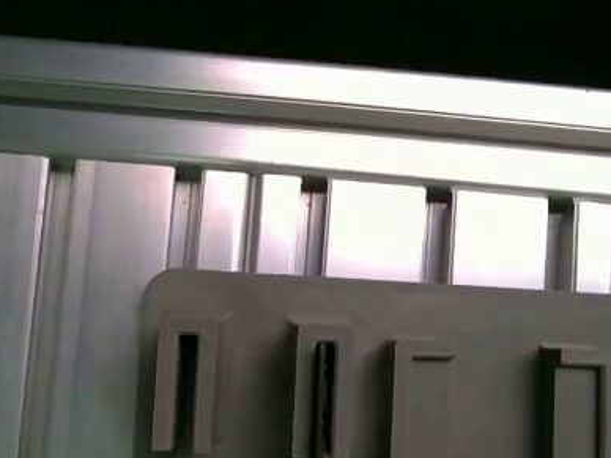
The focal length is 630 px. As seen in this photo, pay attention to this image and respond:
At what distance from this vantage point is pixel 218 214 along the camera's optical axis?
0.194 metres

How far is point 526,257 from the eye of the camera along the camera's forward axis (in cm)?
20.0

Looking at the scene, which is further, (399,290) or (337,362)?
(399,290)

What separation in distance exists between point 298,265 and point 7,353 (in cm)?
9.3

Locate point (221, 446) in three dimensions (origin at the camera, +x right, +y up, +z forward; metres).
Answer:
(-0.025, -0.064, 0.177)

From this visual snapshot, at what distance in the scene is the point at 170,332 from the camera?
160 mm

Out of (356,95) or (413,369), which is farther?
(356,95)

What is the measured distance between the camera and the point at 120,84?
0.642 feet

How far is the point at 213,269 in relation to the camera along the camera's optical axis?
0.186 metres

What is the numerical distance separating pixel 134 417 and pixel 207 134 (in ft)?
0.294

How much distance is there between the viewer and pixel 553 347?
0.608 ft

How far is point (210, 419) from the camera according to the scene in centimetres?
15.7

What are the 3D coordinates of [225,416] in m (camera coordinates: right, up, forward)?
(-0.023, -0.055, 0.179)

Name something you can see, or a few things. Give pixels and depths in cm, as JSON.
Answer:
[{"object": "memory stick", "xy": [323, 394], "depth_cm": 16.2}]

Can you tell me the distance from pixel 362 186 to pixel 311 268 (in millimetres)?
30

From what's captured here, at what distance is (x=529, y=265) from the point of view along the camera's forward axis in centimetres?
20.0

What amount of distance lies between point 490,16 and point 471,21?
0.100 ft

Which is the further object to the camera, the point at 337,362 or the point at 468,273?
the point at 468,273
